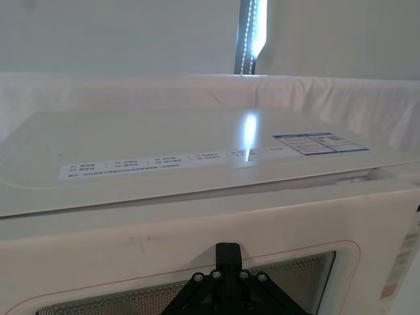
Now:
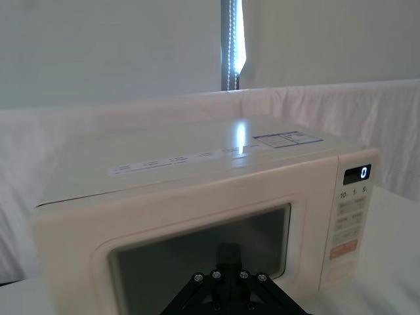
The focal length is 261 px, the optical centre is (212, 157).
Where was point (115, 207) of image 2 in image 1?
[45, 243]
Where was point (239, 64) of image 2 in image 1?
[257, 46]
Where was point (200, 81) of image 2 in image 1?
[210, 62]
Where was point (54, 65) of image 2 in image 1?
[38, 26]
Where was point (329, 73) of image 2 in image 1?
[358, 66]
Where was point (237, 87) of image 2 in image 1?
[253, 72]
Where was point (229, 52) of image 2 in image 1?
[247, 30]
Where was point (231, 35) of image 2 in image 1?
[251, 10]
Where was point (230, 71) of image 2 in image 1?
[245, 53]
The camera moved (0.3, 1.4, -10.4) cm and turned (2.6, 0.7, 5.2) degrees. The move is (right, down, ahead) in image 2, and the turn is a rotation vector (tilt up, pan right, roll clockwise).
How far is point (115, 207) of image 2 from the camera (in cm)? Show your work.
In image 1: (45, 243)
Lens distortion: small
With the camera's turn undone = (45, 243) rotated by (-2.6, -0.7, -5.2) degrees = (47, 272)
Shift in x = 47 - 115 = -68 px
Pixels from centre = 47 - 212 = -165 px
Depth = (focal length * move right - pixels from centre * move ahead) / shift = (261 * 0.3 - (-165) * (-10.4)) / (-68) = (78.3 - 1716) / (-68) = -1637.7 / (-68) = 24.1 cm
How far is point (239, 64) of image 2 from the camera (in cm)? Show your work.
In image 1: (257, 46)
Lens distortion: small
With the camera's turn undone = (257, 46) rotated by (-2.6, -0.7, -5.2) degrees = (243, 57)
Shift in y = 57 - 64 = -7 px, too small to triangulate
Depth by eye ~ 85.4 cm
